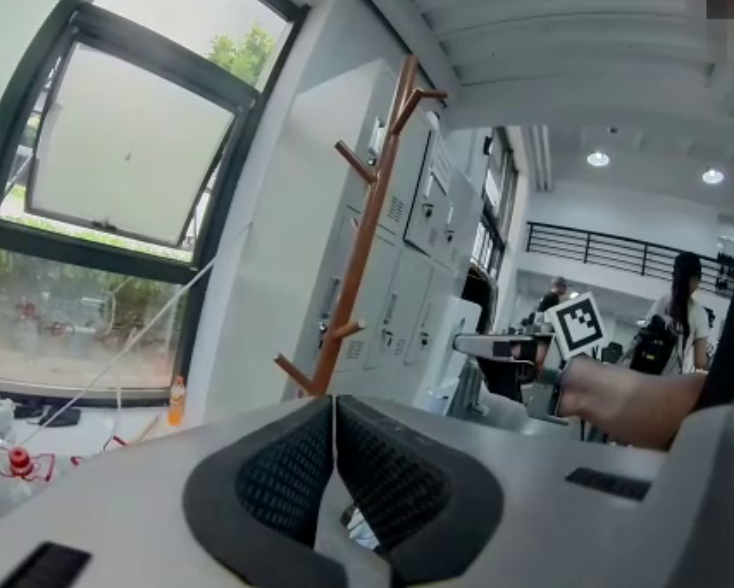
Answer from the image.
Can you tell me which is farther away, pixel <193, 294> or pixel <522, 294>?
Pixel <522, 294>
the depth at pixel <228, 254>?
94.9 cm
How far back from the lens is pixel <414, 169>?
82.0 cm
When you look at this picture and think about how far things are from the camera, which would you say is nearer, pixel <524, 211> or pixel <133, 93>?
Pixel <133, 93>
